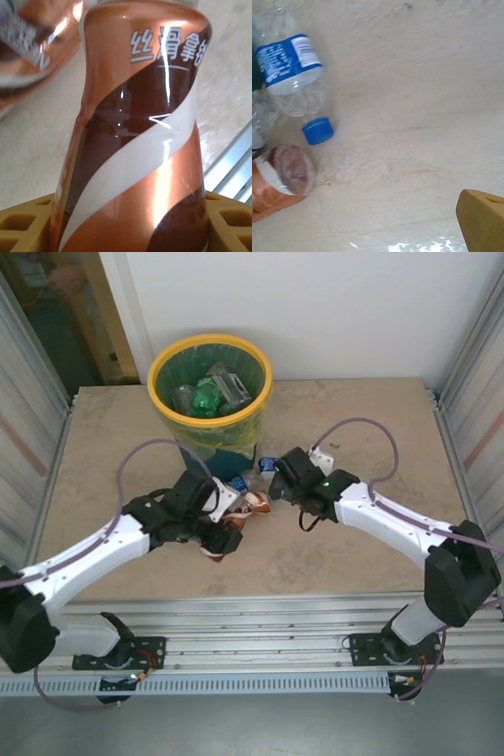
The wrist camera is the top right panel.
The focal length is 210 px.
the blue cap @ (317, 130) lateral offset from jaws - Left 0.038 meters.
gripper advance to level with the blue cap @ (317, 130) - 0.115 meters.
